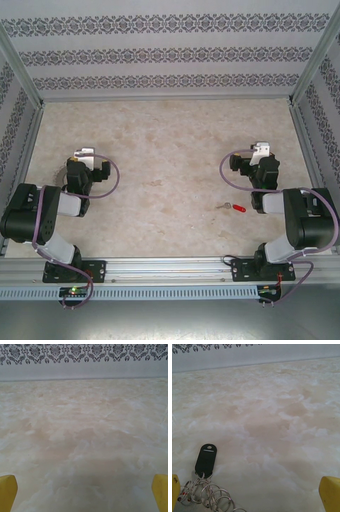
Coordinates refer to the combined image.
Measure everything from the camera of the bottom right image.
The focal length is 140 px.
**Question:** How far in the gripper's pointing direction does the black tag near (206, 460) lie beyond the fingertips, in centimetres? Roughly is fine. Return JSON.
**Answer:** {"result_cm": 8}

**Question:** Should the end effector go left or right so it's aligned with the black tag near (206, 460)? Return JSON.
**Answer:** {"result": "left"}

